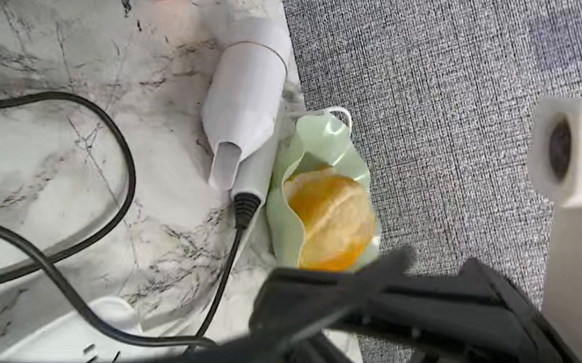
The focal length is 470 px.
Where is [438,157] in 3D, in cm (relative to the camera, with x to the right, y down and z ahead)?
(21.3, -3.3, 64.1)

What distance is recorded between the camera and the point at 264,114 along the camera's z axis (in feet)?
1.374

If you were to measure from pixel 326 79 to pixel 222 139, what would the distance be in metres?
0.336

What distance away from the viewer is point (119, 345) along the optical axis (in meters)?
0.304

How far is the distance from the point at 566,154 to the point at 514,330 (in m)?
0.048

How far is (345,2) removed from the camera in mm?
669

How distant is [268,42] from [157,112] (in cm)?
12.1

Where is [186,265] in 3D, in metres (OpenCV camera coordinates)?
(-0.078, 0.059, 0.402)

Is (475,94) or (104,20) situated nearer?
(104,20)

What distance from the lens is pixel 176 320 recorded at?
0.383m

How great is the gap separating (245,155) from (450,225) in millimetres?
357

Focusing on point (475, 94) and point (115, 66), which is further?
point (475, 94)

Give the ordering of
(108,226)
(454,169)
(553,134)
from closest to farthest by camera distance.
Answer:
(553,134) < (108,226) < (454,169)

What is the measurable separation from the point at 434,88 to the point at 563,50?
17.8cm

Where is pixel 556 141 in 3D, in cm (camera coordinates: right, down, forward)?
(7.8, -1.1, 12.5)

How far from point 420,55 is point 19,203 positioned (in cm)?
50.2

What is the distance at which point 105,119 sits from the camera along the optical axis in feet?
1.155

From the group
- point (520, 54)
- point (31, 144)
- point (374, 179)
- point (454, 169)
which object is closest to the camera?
point (31, 144)

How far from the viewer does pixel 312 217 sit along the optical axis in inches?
18.88

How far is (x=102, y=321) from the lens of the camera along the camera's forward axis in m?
0.290

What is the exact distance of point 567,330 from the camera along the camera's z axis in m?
0.135

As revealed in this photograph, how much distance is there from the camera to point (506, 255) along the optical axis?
617 mm

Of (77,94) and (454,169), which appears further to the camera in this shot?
(454,169)
